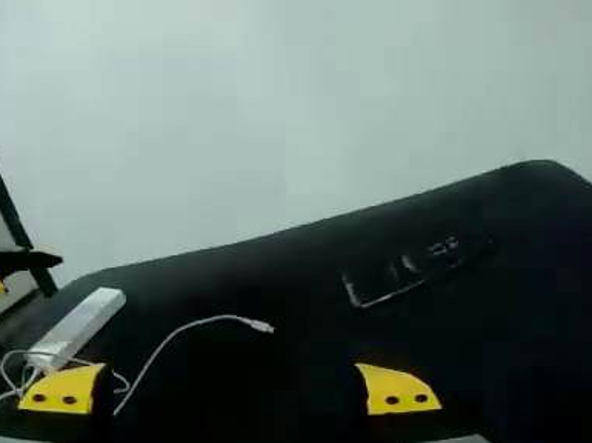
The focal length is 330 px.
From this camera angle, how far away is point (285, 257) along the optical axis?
0.48 meters

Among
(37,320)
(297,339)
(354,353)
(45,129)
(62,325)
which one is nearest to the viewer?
(354,353)

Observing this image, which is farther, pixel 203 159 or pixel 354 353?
pixel 203 159

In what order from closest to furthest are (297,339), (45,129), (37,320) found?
(297,339), (37,320), (45,129)

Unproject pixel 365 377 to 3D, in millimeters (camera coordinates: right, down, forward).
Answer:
(26, 53, 101)

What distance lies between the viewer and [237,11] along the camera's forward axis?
45.3 centimetres

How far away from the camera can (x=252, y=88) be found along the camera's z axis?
0.51 meters

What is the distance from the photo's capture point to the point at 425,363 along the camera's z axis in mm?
211

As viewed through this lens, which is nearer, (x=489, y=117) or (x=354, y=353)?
(x=354, y=353)

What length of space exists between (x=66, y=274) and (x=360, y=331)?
99.3 cm

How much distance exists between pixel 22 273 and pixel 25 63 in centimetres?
72.7

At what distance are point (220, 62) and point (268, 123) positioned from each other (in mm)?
137

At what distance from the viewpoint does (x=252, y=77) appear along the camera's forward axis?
0.50 meters

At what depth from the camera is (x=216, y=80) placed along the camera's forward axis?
51.4cm

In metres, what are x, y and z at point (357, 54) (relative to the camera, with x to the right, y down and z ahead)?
(0.104, -0.253, 0.448)

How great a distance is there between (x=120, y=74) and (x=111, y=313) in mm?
470

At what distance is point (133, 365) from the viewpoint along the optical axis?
324 millimetres

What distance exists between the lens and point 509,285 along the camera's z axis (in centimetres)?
23.9

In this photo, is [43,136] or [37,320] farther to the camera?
[43,136]

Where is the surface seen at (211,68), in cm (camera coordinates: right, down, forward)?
(-13.8, -26.7, 50.6)

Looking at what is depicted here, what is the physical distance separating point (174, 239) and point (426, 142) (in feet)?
1.78

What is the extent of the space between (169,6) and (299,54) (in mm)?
262

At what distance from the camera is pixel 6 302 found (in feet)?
2.45
